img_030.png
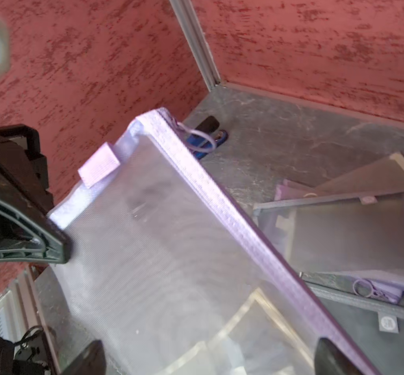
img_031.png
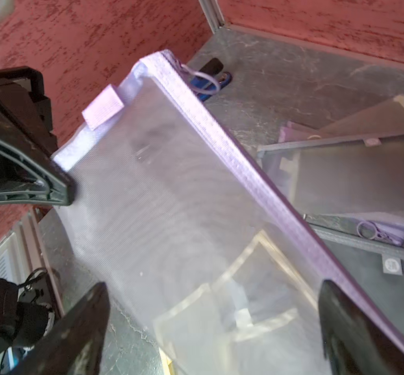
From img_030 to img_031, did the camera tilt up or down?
down
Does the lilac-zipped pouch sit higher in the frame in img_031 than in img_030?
yes
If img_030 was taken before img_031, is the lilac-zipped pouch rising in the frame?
yes
